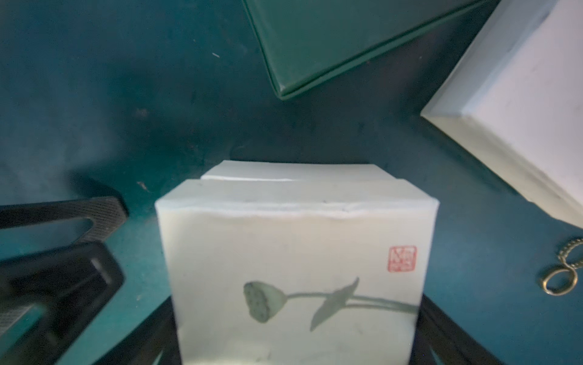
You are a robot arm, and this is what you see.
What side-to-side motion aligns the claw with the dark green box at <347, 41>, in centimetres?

Right 1.9 cm

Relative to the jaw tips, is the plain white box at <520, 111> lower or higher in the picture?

Higher

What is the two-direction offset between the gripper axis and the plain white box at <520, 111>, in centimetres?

Right 8.6 cm, then up 7.4 cm

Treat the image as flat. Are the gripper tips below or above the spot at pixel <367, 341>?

Above

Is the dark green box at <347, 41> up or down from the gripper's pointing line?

Up

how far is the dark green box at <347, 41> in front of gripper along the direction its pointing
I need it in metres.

About 0.022 m

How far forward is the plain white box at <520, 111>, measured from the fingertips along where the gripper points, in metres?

About 0.017 m

